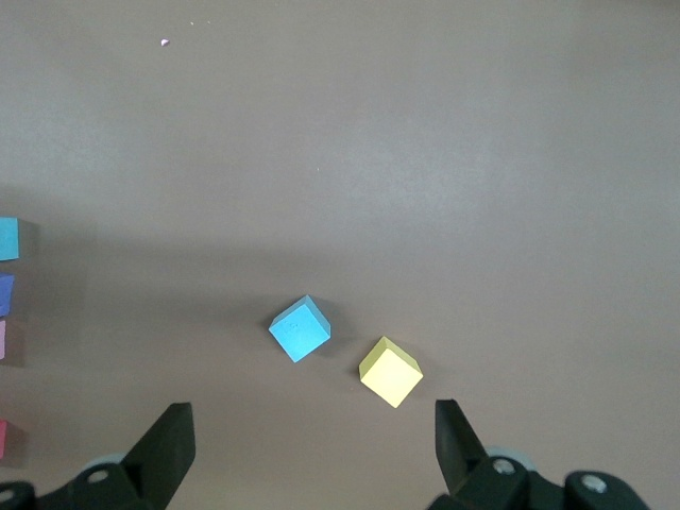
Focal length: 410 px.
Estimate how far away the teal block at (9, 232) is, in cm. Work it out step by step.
Physical size ≈ 5.9 cm
Endpoints: (9, 218), (9, 259)
Apparent size = 259 − 218 = 41 px
Depth = focal length × physical size / apparent size = 410 × 5.9 / 41 = 59.0 cm
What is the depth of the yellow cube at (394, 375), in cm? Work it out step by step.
Physical size ≈ 7.7 cm
Endpoints: (368, 354), (411, 389)
Apparent size = √((411 − 368)² + (389 − 354)²) = 55 px
Depth = focal length × physical size / apparent size = 410 × 7.7 / 55 = 57.4 cm
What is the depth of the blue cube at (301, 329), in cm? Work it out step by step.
Physical size ≈ 6.6 cm
Endpoints: (286, 309), (315, 348)
Apparent size = √((315 − 286)² + (348 − 309)²) = 49 px
Depth = focal length × physical size / apparent size = 410 × 6.6 / 49 = 55.2 cm
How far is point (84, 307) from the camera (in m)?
0.603
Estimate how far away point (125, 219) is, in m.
0.587
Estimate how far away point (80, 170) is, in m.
0.578
